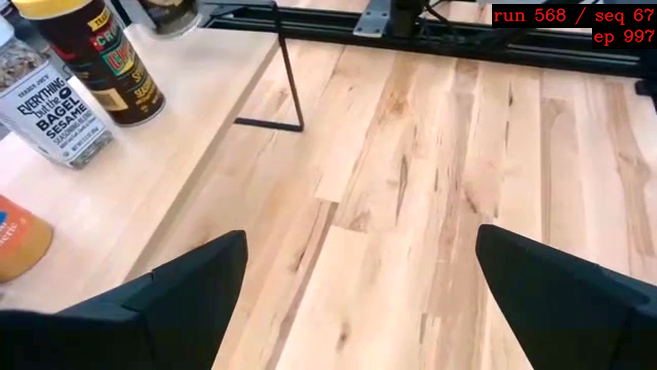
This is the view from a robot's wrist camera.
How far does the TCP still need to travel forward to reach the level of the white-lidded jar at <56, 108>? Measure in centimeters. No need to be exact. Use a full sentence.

Along where the gripper points, the separation between its tips and the white-lidded jar at <56, 108> is 14 centimetres.

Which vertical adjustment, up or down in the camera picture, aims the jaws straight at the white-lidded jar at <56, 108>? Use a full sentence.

The gripper, to aim squarely at the white-lidded jar at <56, 108>, must move in the image up.

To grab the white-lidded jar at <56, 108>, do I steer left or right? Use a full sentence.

The side of the gripper that the white-lidded jar at <56, 108> is on is the left.

